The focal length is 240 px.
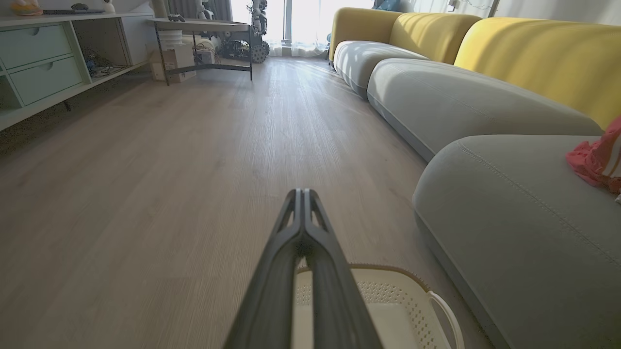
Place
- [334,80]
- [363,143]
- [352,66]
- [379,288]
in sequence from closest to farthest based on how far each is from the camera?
1. [379,288]
2. [363,143]
3. [352,66]
4. [334,80]

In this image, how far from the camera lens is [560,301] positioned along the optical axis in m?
0.318

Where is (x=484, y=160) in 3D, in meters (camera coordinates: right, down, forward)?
(0.371, -0.014, 0.494)

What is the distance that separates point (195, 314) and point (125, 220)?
40.6cm

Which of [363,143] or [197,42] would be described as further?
[197,42]

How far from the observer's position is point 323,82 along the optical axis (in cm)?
226.8

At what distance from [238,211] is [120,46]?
1.604 metres

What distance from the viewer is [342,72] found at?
223.7 cm

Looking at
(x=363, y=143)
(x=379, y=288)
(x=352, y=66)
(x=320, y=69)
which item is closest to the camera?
(x=379, y=288)

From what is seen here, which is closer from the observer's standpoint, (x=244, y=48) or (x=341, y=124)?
(x=341, y=124)

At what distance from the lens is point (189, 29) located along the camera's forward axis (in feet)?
5.494

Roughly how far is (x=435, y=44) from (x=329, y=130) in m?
1.187

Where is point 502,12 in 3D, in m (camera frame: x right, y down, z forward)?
(1.327, -1.060, 1.555)

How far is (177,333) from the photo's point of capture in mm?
470

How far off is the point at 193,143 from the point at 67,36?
2.783ft

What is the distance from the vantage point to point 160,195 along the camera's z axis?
81.2cm

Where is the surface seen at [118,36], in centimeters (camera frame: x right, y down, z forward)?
(-125.8, -86.2, 151.1)

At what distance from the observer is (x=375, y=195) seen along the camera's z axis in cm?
88.7

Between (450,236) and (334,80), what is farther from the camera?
(334,80)

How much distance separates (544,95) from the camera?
1.014 metres

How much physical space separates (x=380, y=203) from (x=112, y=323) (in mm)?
785

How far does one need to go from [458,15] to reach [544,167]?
1.722 metres

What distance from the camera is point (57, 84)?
1087 millimetres
